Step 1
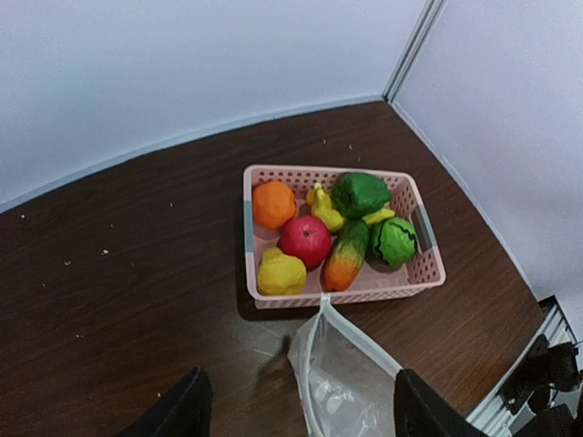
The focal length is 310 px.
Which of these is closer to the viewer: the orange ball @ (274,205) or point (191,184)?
When the orange ball @ (274,205) and point (191,184) are compared by distance to the camera, the closer is the orange ball @ (274,205).
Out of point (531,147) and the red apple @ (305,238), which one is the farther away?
Given point (531,147) and the red apple @ (305,238), the farther one from the lens is point (531,147).
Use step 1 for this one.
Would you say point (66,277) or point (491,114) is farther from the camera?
From the camera's viewpoint, the farther of point (66,277) and point (491,114) is point (491,114).
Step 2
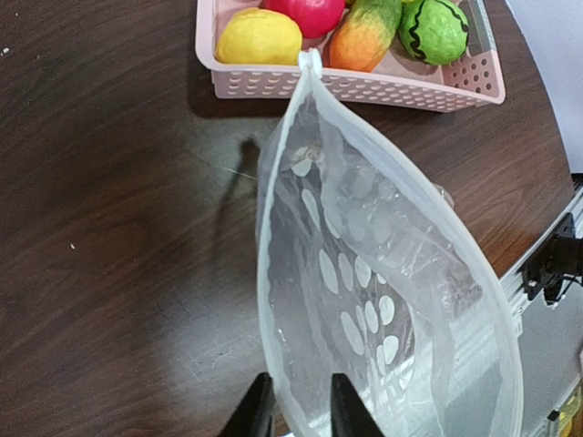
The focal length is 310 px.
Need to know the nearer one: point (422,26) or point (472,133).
Of point (422,26) and point (472,133), nearest the camera position is point (422,26).
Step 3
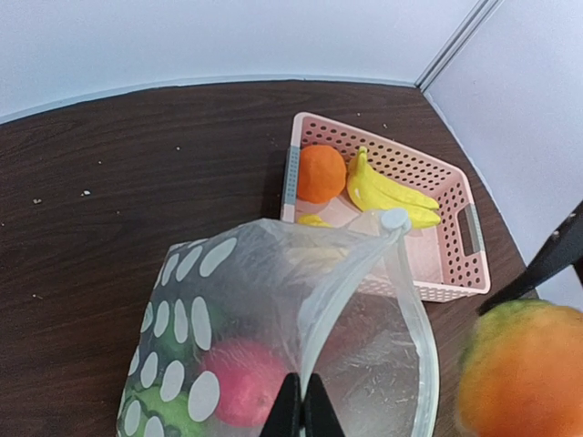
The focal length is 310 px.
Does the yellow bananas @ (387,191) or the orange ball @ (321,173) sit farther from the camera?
As for the yellow bananas @ (387,191) and the orange ball @ (321,173), the farther away is the yellow bananas.
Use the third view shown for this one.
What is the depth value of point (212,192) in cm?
The depth of point (212,192) is 37.9cm.
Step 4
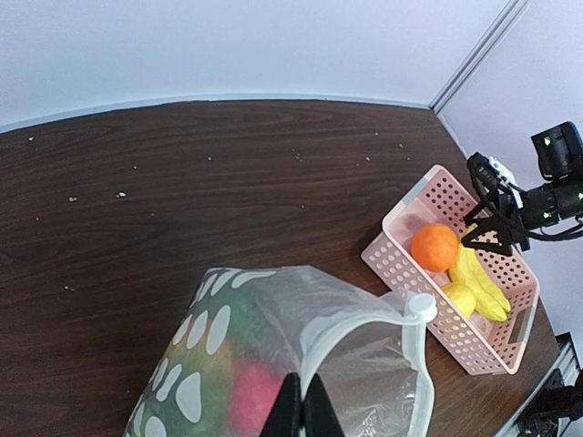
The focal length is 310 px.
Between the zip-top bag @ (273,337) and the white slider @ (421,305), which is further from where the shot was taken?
Out of the white slider @ (421,305) and the zip-top bag @ (273,337), the one further from the camera is the white slider.
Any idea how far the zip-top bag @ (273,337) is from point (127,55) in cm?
Measured point to point, the zip-top bag @ (273,337) and point (127,55) are 47.9cm apart.
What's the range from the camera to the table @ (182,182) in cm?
The distance between the lens and the table @ (182,182) is 39.9cm.
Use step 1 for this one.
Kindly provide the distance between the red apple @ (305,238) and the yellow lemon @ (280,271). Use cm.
A straight line from the red apple @ (305,238) to the yellow lemon @ (280,271) would be 6.2cm long.
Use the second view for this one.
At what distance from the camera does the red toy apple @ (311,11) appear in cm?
The red toy apple @ (311,11) sits 21.6cm from the camera.
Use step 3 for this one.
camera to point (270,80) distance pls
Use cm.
Point (270,80) is at a depth of 51.4cm.
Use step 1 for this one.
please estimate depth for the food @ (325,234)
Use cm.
The scene depth at the food @ (325,234) is 44.5cm.
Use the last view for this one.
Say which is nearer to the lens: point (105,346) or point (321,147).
Of point (105,346) and point (321,147), the lower depth value goes to point (105,346).
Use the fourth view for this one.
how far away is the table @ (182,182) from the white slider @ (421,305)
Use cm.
The vector from the white slider @ (421,305) to the table @ (182,182) has a length of 35.3cm.
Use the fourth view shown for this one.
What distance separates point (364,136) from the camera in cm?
The distance from the camera to point (364,136) is 57.4cm.
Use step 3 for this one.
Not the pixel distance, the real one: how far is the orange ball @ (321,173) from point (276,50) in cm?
The estimated distance from point (276,50) to the orange ball @ (321,173) is 29.1cm.
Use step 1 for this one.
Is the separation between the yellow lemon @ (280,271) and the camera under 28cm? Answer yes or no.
no
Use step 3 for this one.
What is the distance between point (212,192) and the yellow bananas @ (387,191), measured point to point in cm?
Point (212,192) and the yellow bananas @ (387,191) sit about 24.9cm from each other.
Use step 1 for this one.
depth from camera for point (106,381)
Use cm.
The camera's distance to point (106,381) comes out to 33.4cm.
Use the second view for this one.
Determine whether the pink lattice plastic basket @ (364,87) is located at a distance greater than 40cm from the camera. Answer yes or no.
no
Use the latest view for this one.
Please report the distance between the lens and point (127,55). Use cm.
The z-distance from the camera to point (127,55) is 37.4cm.
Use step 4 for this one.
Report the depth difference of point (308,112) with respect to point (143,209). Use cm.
The range offset of point (308,112) beyond point (143,209) is 19.3cm.
